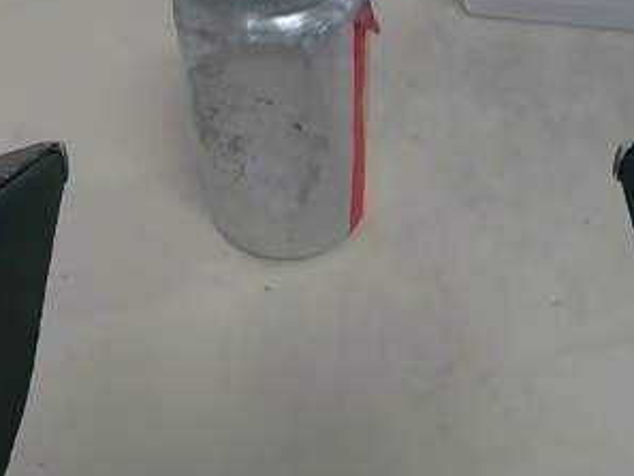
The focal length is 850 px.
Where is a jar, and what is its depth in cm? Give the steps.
Position in the image: (270, 92)
Opposite edges: (186, 80), (366, 58)
Size in pixels = sqrt((366 - 186)^2 + (80 - 58)^2) = 181 px
True size ≈ 4.8 cm
Depth = focal length * true size / size in pixels = 850 * 4.8 / 181 = 22.5 cm
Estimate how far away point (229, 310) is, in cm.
24.9
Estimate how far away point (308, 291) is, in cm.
25.2
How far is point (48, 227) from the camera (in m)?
0.098
